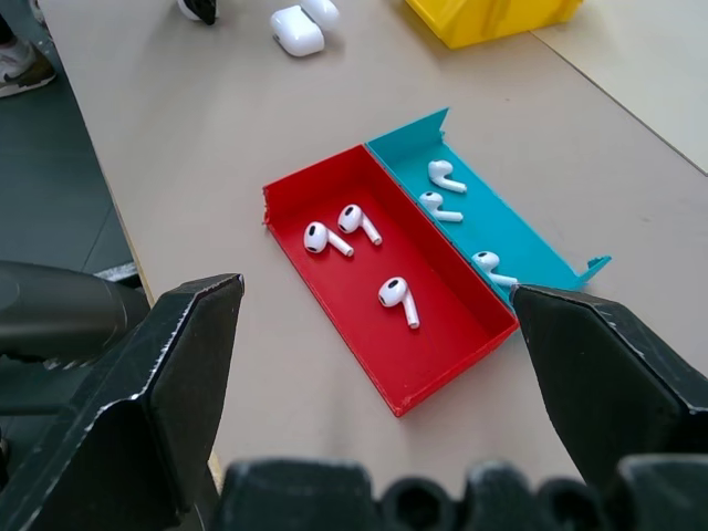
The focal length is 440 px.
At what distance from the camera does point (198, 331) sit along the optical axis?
7.2 cm

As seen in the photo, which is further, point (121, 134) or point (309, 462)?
point (121, 134)

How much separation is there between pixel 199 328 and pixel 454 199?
25.6 centimetres

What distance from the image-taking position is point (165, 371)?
0.061 metres

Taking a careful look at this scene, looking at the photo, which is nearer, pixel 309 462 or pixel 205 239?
pixel 309 462

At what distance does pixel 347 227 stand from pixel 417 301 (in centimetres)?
6.4

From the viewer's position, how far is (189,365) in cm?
6.8

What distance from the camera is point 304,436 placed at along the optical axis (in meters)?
0.213

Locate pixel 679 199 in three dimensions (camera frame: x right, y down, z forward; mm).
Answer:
(240, -46, 311)

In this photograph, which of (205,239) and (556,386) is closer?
(556,386)

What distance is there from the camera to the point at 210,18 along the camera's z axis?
387 mm

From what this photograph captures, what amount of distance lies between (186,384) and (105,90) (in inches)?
14.00

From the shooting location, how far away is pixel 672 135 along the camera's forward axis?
347 millimetres

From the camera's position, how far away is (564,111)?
35.7cm

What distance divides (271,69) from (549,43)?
25.9 cm

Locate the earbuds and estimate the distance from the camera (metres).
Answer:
(398, 299), 0.251 metres

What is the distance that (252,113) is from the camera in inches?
13.19

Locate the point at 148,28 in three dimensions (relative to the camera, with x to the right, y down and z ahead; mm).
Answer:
(-177, -210, 387)
